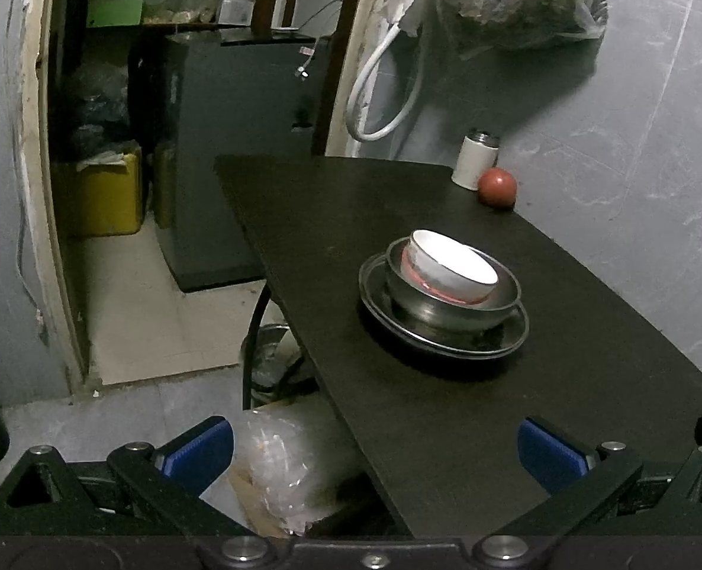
(1) Depth check: is pixel (461, 71) in front of pixel (521, 221) from the camera's point of view?
1) Yes 2) No
Solution: 2
(2) Tell me if pixel (206, 126) is beyond 150 centimetres from the camera.
1) No 2) Yes
Solution: 1
(3) Report the depth value at pixel (227, 498).
1) 91.6 centimetres 2) 51.3 centimetres
Solution: 1
(4) What's the depth to pixel (379, 247)?
1) 52.9 centimetres 2) 82.0 centimetres
Solution: 1
(5) Order pixel (493, 423) and pixel (261, 163) by distance to the camera: which is closest?
1) pixel (493, 423) 2) pixel (261, 163)
Solution: 1
